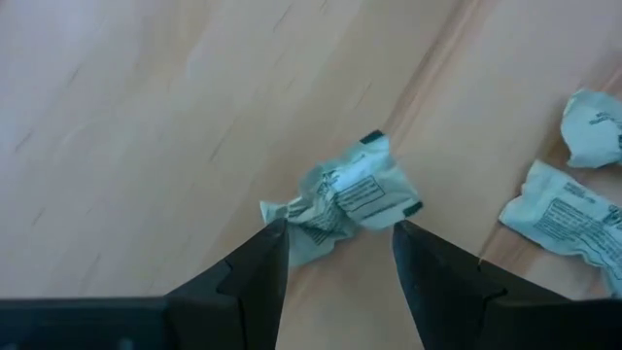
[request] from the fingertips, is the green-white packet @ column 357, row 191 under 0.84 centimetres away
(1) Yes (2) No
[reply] (2) No
